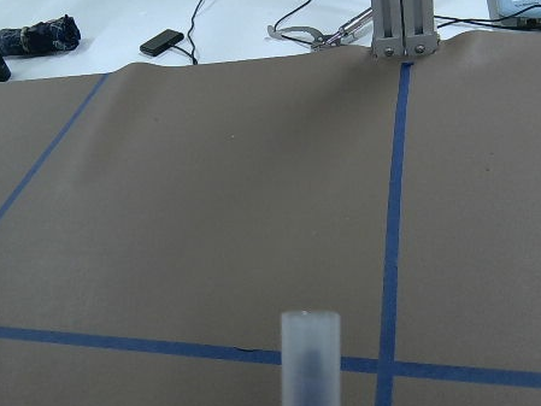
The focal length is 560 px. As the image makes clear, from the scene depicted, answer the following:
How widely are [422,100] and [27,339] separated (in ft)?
1.368

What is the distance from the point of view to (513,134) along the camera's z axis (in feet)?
1.598

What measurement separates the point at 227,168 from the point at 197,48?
0.486 m

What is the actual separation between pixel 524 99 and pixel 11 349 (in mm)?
495

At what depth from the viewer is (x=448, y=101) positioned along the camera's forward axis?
1.768ft

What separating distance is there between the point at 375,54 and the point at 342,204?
229mm

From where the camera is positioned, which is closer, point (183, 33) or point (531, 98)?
point (531, 98)

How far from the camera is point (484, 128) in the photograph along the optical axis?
0.501 metres

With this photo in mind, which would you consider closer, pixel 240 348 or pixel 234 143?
pixel 240 348

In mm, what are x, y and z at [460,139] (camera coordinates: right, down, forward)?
(170, -57, 497)

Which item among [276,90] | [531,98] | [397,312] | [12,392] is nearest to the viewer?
[397,312]

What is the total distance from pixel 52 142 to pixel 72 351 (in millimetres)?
313

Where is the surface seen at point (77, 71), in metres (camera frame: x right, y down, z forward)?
(-0.352, -0.240, 1.001)

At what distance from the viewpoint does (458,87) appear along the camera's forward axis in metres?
0.552

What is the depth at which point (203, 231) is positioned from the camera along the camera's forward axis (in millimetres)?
488

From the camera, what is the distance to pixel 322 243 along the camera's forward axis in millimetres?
446

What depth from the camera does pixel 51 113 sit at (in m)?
0.707

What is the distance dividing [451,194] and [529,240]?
0.234 ft

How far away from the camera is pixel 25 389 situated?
0.410 m

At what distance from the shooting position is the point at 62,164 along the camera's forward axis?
0.616 meters

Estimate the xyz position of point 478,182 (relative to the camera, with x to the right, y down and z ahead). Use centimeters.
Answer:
(17.0, -1.7, 45.6)

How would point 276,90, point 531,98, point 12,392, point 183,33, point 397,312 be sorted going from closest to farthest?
point 397,312, point 12,392, point 531,98, point 276,90, point 183,33
